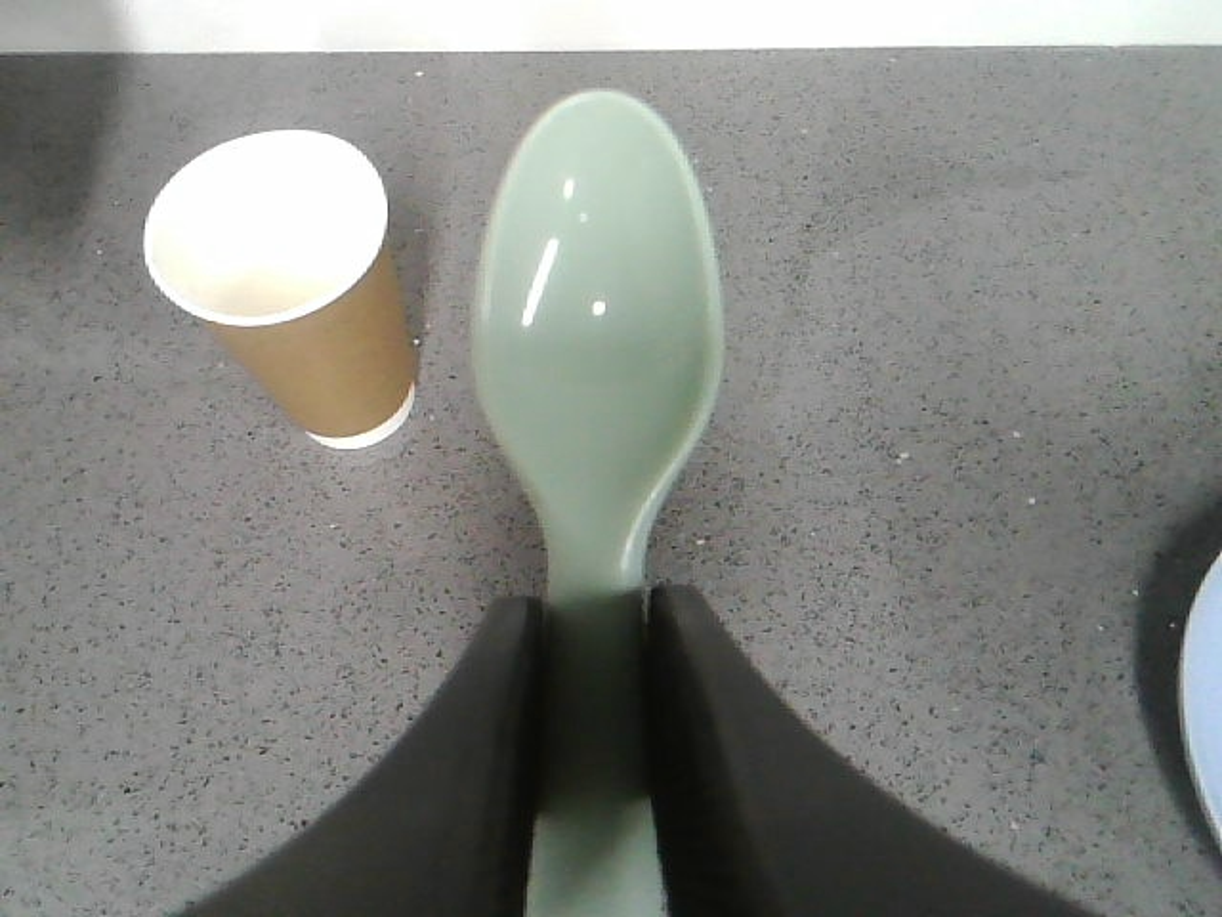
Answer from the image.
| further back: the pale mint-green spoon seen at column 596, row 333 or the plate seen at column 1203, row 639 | the plate |
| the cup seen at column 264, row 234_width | 0.082 m |
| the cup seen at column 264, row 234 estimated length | 0.130 m |
